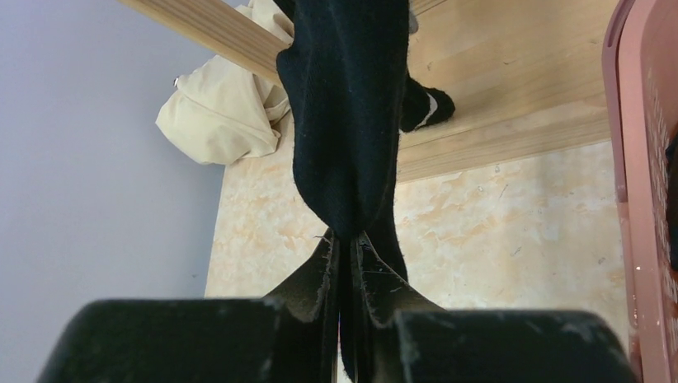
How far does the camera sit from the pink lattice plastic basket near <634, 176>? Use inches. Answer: 5.3 in
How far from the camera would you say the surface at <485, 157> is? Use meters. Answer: 0.330 m
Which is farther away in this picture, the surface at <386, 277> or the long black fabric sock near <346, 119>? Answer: the long black fabric sock near <346, 119>
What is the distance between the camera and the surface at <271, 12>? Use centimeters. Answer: 55.0 cm
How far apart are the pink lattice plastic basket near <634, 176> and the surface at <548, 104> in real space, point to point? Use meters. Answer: 0.216 m
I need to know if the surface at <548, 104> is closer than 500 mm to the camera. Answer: yes
